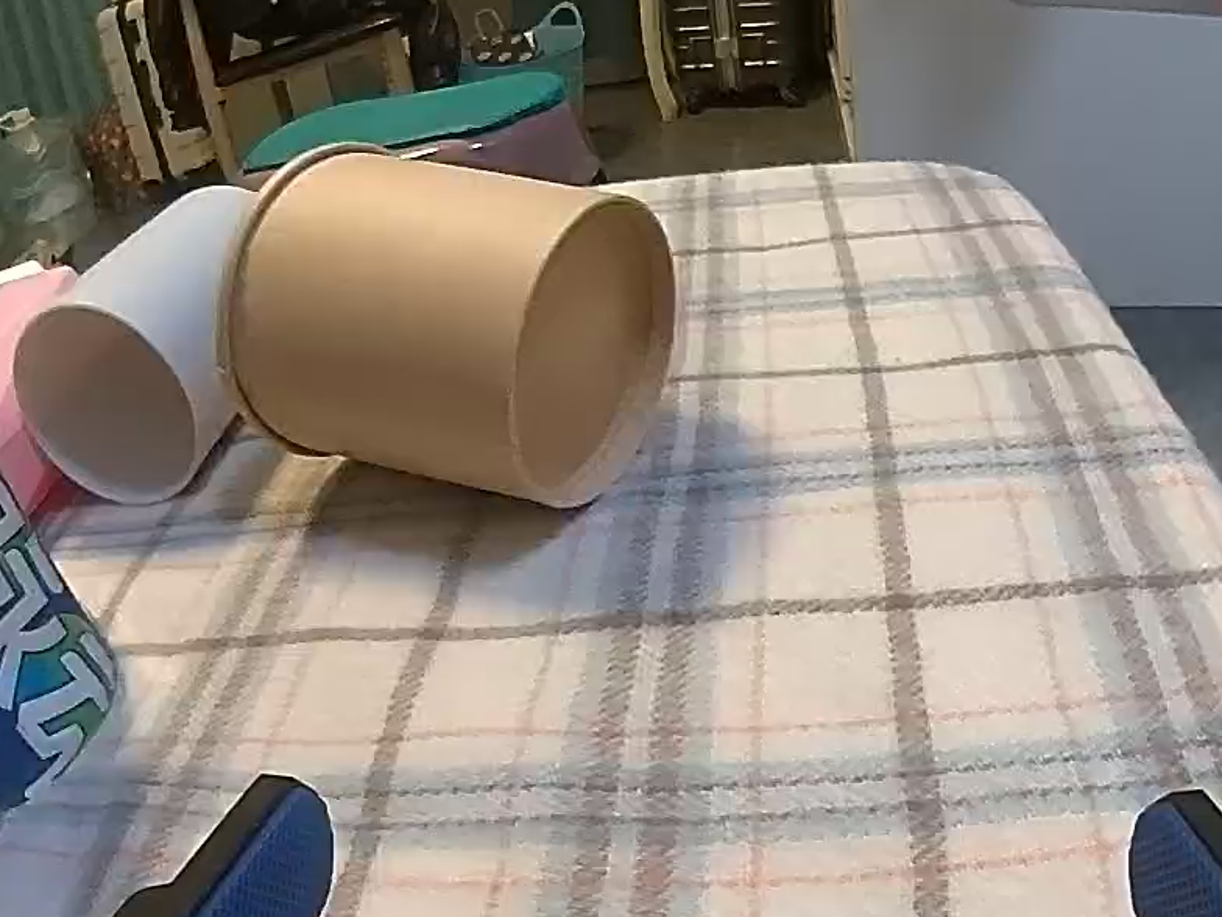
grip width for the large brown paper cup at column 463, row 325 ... 3 in
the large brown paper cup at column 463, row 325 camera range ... 7 in
